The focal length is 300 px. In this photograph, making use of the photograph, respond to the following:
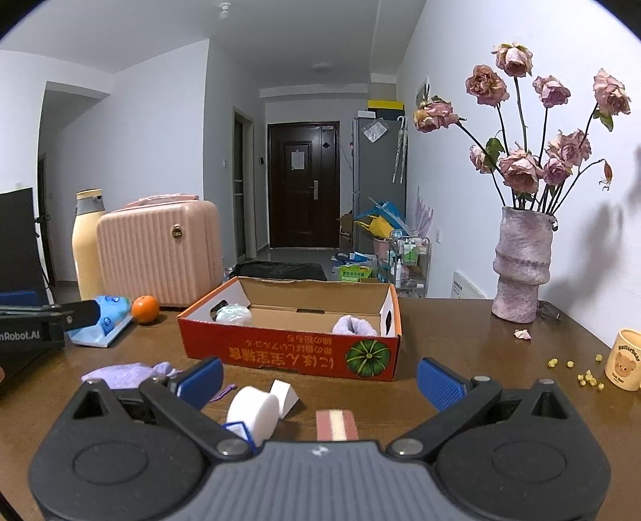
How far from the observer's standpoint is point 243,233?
4.03 m

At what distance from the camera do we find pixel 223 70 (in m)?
2.55

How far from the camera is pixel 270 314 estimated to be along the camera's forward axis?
0.61m

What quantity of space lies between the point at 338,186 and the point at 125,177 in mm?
3203

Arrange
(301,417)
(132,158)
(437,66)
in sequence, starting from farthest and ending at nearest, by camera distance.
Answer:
1. (132,158)
2. (437,66)
3. (301,417)

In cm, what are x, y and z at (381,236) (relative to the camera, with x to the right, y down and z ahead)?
(55.1, -48.0, 266.7)

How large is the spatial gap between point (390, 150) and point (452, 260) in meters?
1.76

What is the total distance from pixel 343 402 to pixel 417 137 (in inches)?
99.60

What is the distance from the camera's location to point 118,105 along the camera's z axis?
90.87 inches

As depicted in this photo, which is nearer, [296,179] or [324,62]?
[324,62]

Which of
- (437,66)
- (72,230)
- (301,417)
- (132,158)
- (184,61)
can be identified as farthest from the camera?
(72,230)

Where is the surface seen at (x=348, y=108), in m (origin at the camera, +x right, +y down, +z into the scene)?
(0.440, -2.897, 4.153)

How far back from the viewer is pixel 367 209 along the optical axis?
301.4 centimetres

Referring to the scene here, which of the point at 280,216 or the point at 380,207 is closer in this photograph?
the point at 380,207

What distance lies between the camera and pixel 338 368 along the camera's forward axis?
0.40 meters

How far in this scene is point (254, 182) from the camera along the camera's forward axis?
13.432 feet

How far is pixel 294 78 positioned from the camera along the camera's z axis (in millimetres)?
3594

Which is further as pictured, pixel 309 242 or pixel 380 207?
pixel 309 242

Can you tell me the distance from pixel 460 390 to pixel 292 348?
0.32 m

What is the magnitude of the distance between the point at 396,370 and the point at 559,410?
0.37 m

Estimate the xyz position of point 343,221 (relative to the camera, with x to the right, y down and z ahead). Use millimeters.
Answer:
(345, -1059, 4555)

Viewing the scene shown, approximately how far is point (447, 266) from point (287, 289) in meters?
1.35

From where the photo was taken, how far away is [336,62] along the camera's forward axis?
9.801 ft
